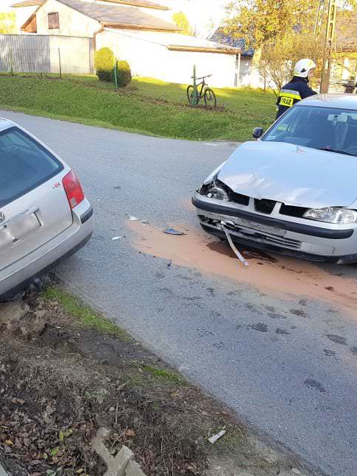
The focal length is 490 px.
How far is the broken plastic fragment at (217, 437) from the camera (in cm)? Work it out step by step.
Opposite edges: (208, 442), (226, 430)
Actual size ≈ 12.5 cm
Size in pixels = √((226 - 208)² + (442 - 430)²) = 22 px
Depth = focal length × actual size / size in pixels = 490 × 12.5 / 22 = 278.4 cm
